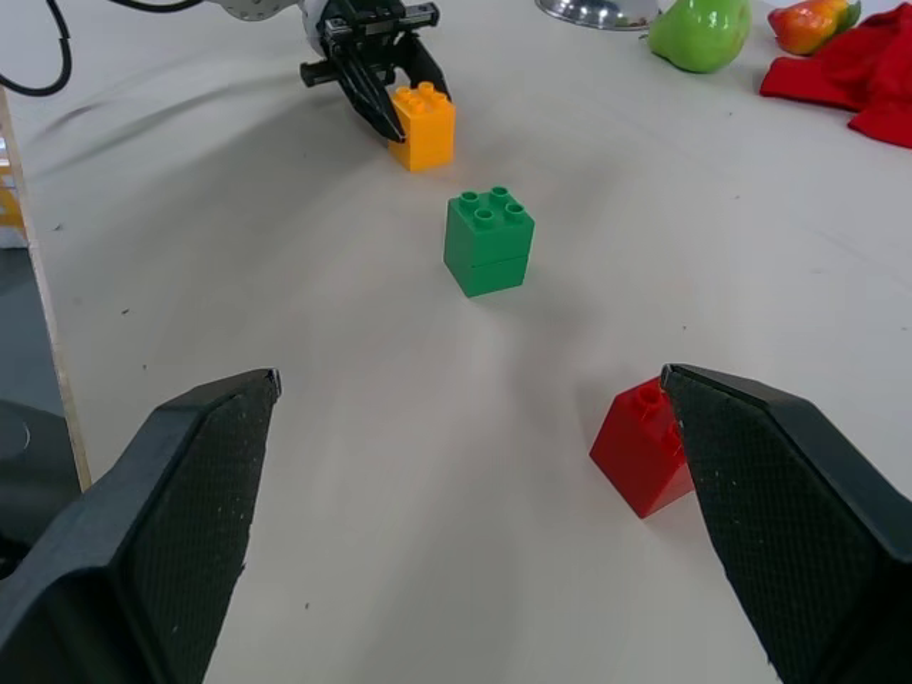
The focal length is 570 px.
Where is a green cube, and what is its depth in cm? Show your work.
Position in the image: (489, 227)
Opposite edges: (489, 193), (489, 291)
Size in pixels = 291 - 193 = 98 px
Real size ≈ 4.8 cm
Depth = focal length * real size / size in pixels = 570 * 4.8 / 98 = 27.9 cm
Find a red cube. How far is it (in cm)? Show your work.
Position in the image: (637, 449)
Opposite edges: (615, 397), (665, 504)
Size in pixels = sqrt((665 - 615)^2 + (504 - 397)^2) = 118 px
Real size ≈ 4.3 cm
Depth = focal length * real size / size in pixels = 570 * 4.3 / 118 = 20.8 cm
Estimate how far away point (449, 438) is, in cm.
22.1
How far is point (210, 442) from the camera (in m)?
0.074
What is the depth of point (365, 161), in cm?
36.0
